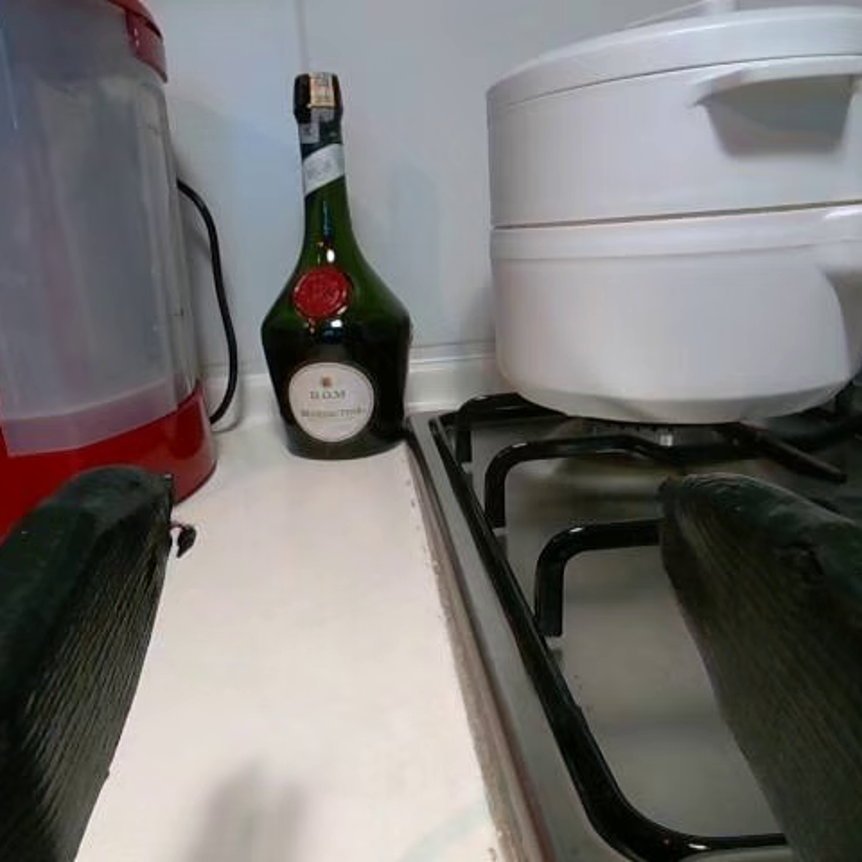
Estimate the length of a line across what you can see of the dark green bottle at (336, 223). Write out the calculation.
Actual size ≈ 24.1 cm
Edges: (336, 78), (336, 457)
Size in pixels = 457 - 78 = 379 px
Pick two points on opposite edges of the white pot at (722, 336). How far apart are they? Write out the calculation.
Actual size ≈ 9.5 cm
Edges: (714, 215), (729, 421)
Size in pixels = sqrt((729 - 714)^2 + (421 - 215)^2) = 207 px
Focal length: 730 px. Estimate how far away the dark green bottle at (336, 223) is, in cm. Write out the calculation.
Distance from the camera = focal length * actual size / size in pixels = 730 * 24.1 / 379 = 46.4 cm
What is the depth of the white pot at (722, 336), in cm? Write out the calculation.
Distance from the camera = focal length * actual size / size in pixels = 730 * 9.5 / 207 = 33.5 cm
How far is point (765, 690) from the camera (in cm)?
7.7
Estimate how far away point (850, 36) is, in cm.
29.2
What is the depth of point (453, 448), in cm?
45.7
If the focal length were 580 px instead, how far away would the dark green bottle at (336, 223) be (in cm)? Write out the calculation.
Distance from the camera = focal length * actual size / size in pixels = 580 * 24.1 / 379 = 36.9 cm
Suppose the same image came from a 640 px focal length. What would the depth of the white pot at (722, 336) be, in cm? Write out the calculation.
Distance from the camera = focal length * actual size / size in pixels = 640 * 9.5 / 207 = 29.4 cm
